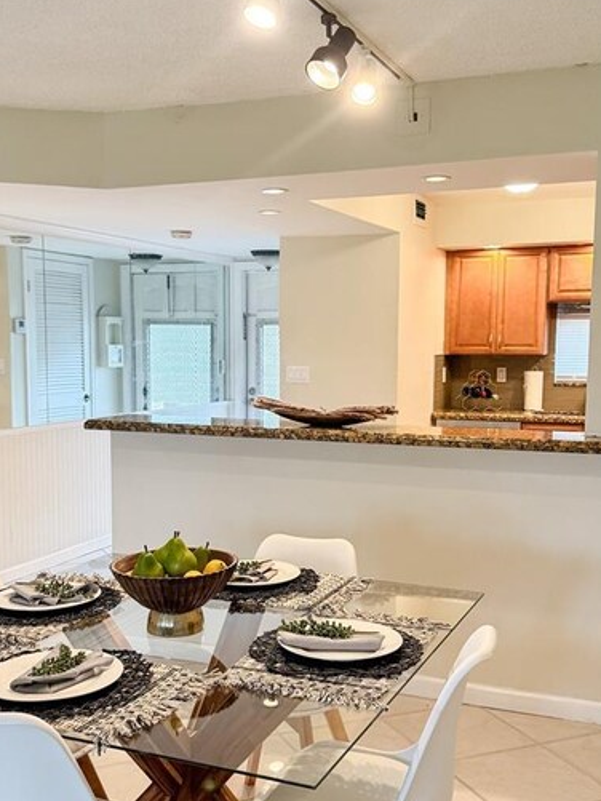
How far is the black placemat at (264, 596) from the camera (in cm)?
250.0
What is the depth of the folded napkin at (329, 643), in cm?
201.2
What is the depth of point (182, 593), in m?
2.148
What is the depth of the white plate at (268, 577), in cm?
258.4
